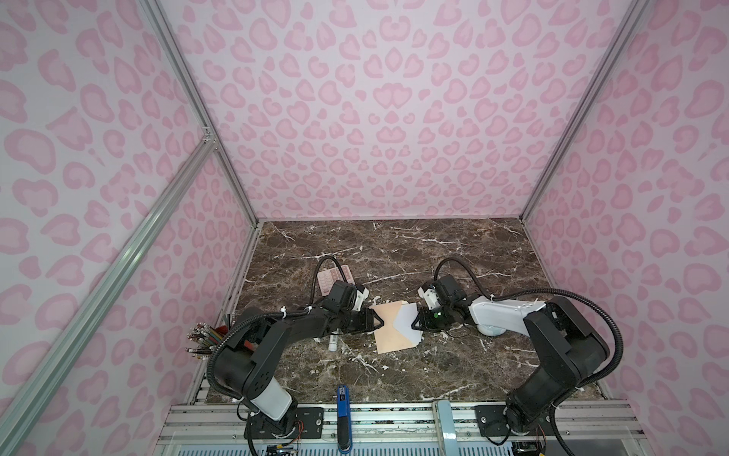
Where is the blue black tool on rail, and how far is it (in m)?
(344, 424), 0.723 m
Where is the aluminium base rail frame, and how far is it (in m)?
(415, 429), 0.739 m
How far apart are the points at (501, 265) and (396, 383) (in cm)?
58.7
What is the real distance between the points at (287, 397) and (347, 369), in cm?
23.4
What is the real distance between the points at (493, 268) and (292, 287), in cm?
74.7
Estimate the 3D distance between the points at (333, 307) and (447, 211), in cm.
72.9
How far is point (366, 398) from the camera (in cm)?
78.9
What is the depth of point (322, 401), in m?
0.79
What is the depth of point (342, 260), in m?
1.10
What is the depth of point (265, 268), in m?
1.07
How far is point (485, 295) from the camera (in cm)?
67.6
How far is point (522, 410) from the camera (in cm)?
63.9
